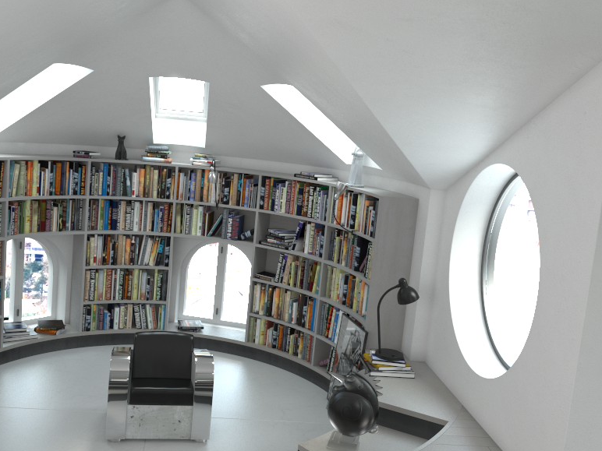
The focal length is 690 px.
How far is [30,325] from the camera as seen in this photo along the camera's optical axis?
740 cm

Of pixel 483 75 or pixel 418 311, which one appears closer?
pixel 483 75

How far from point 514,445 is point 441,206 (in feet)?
6.95

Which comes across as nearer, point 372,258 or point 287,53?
point 287,53

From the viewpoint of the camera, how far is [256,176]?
7.70 m

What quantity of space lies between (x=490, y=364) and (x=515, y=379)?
0.77 meters

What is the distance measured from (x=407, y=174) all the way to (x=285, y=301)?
220 cm

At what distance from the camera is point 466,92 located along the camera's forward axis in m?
4.01

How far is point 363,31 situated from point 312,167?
13.3 ft

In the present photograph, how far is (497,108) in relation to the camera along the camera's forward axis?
4216mm

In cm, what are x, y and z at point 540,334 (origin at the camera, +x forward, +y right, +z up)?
(406, 137, -63)

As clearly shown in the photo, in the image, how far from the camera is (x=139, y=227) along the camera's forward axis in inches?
297

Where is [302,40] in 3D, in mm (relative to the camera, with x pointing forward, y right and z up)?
(3771, 6, 1011)

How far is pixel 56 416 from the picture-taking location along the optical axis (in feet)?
18.8

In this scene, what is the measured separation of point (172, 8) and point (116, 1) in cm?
106

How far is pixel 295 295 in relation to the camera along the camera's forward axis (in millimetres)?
7388

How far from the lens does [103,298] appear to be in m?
7.48

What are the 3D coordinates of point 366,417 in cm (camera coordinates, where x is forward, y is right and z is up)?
(445, 42, -123)

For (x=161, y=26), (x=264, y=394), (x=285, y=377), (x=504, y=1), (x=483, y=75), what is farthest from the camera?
(x=285, y=377)

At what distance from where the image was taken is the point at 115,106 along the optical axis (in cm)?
679

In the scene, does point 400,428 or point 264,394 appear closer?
point 400,428

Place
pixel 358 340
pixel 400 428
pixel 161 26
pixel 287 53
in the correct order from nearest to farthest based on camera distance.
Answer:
pixel 287 53
pixel 400 428
pixel 161 26
pixel 358 340

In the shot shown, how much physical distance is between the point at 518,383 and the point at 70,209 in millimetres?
4831
